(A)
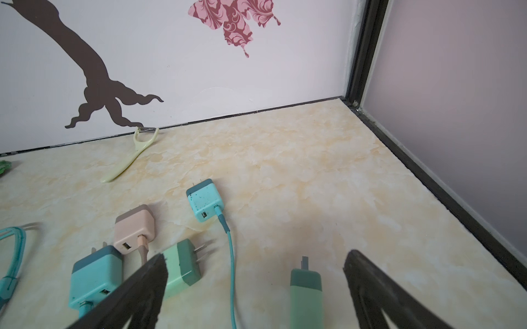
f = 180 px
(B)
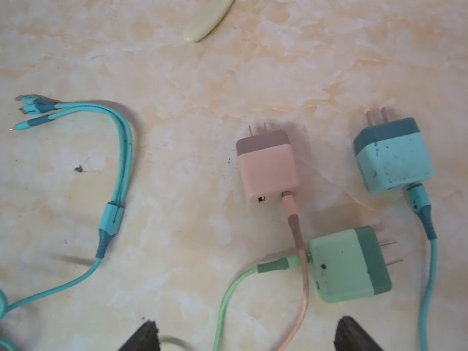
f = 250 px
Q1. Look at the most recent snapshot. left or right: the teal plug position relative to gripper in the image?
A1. Right

